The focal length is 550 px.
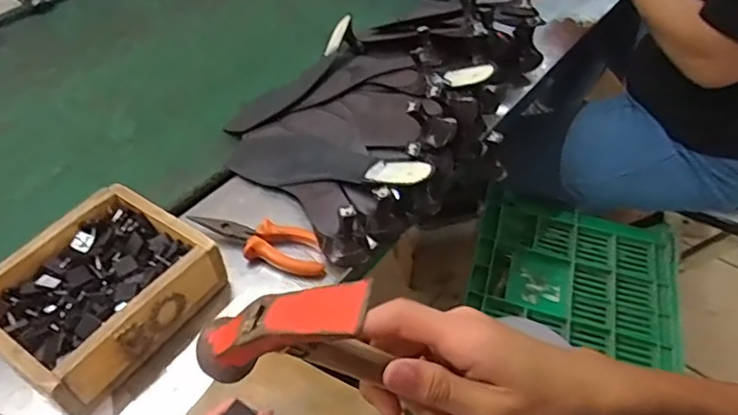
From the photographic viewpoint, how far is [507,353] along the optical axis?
29.0 centimetres

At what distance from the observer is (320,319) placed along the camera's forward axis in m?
0.233

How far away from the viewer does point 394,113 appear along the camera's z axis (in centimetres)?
67.6

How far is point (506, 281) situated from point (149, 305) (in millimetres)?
539

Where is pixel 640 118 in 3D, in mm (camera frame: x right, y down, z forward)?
(420, -138, 856)

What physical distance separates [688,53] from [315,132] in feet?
1.586

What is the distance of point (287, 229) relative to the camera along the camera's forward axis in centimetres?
58.6

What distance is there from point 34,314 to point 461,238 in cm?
102.6

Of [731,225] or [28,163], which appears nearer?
[28,163]

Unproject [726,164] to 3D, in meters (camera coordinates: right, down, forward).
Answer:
(0.523, -0.063, 0.807)

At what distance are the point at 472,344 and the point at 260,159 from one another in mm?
457

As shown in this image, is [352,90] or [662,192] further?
[662,192]

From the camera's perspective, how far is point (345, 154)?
0.650 metres

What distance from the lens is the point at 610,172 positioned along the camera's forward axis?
0.880m

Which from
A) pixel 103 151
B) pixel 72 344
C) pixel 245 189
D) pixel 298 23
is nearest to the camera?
pixel 72 344

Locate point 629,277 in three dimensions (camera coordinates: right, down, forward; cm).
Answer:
(40.0, 10.8, 84.9)

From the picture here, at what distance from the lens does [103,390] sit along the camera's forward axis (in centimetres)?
46.7

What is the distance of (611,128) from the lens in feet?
2.789

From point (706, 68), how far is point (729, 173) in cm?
19.4

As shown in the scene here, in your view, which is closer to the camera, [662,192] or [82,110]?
[82,110]

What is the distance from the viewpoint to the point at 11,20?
912mm

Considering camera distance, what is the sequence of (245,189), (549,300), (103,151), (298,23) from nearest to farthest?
1. (245,189)
2. (103,151)
3. (549,300)
4. (298,23)

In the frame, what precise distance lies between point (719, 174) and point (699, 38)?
0.784 ft
